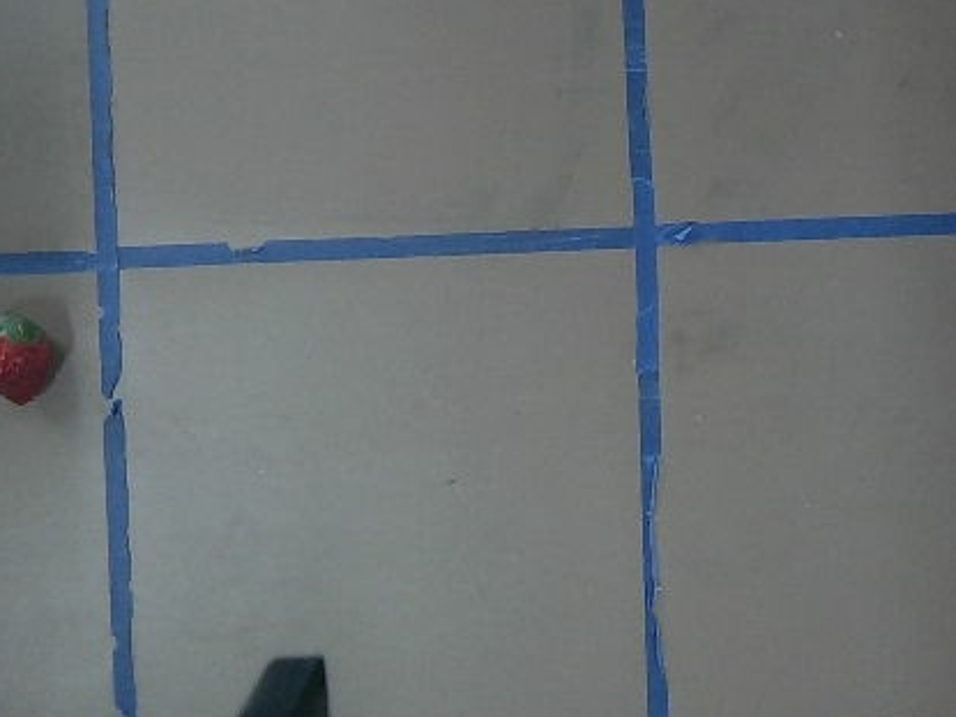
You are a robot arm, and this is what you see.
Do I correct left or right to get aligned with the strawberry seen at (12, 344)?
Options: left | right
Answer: left
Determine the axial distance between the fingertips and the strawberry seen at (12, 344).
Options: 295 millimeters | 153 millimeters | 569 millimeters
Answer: 295 millimeters
